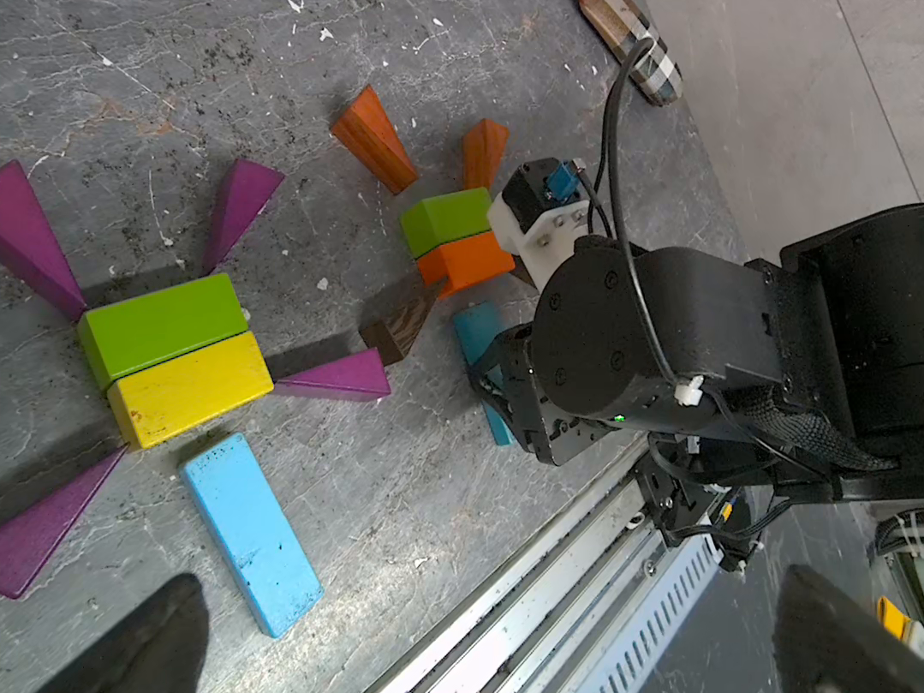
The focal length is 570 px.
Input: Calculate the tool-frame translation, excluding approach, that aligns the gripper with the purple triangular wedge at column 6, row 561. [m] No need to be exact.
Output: It's 0.17 m to the left and 0.08 m down in the gripper's frame.
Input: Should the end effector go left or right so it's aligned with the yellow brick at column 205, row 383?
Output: The answer is left.
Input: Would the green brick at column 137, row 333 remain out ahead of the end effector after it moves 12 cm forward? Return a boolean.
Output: true
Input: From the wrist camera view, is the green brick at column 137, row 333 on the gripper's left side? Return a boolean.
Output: true
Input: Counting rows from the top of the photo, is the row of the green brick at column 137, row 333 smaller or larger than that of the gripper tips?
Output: The row number is smaller for the green brick at column 137, row 333.
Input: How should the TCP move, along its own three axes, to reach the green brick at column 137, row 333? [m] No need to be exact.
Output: The fingertips will meet the green brick at column 137, row 333 after a gripper-frame move of 0.15 m to the left, 0.04 m down and 0.15 m forward.
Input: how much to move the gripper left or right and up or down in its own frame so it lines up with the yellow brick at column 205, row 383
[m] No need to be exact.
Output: In the end effector's frame, pointing the fingers straight at the yellow brick at column 205, row 383 calls for a shift of 0.13 m to the left and 0.07 m down.
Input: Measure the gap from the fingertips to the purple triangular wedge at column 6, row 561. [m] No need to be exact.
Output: Approximately 0.21 m.
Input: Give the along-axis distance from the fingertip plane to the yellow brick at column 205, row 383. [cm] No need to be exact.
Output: Approx. 15 cm.
